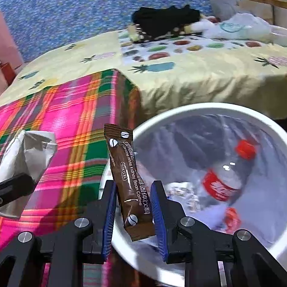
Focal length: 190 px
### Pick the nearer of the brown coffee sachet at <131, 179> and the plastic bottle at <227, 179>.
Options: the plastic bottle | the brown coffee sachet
the brown coffee sachet

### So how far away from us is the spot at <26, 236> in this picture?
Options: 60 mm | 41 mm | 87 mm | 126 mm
60 mm

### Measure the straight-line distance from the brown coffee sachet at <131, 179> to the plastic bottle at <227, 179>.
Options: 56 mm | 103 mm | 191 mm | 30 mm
191 mm

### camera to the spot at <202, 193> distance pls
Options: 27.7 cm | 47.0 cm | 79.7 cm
27.7 cm

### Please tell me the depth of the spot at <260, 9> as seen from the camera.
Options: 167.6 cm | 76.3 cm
76.3 cm

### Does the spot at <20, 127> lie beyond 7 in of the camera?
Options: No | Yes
Yes

